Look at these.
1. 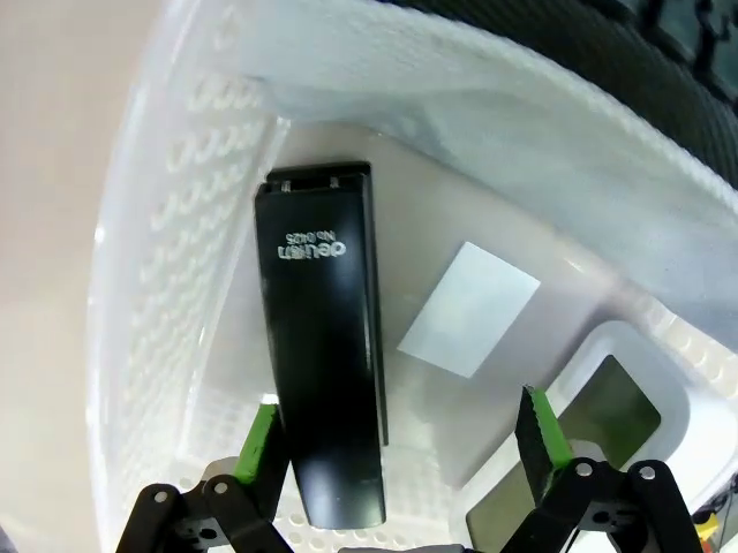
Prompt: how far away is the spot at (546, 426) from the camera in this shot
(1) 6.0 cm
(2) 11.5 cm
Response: 2

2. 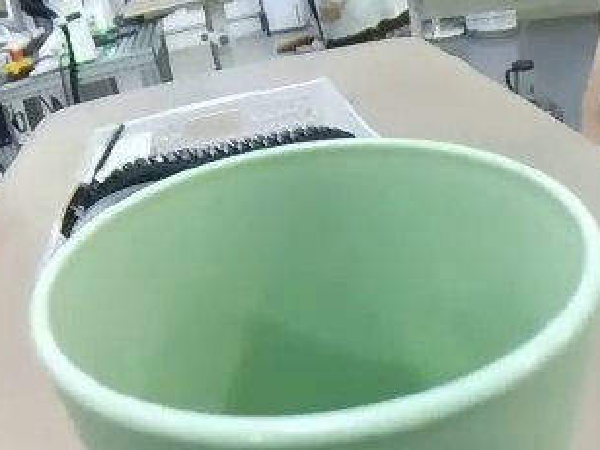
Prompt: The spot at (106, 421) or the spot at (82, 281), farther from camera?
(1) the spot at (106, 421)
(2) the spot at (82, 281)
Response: 2

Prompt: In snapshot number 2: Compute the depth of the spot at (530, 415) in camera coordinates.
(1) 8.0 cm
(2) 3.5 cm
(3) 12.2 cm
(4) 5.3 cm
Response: 1

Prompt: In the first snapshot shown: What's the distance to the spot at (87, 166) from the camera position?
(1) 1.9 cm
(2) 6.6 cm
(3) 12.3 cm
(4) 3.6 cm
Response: 3

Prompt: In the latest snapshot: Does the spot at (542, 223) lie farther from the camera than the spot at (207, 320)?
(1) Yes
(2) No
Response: 2

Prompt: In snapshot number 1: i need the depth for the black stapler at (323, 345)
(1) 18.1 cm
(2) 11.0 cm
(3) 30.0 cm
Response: 2

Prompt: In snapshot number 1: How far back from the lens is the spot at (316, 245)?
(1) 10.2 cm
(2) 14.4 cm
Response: 1

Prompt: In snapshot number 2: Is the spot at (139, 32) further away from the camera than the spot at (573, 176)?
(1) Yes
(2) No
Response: 1

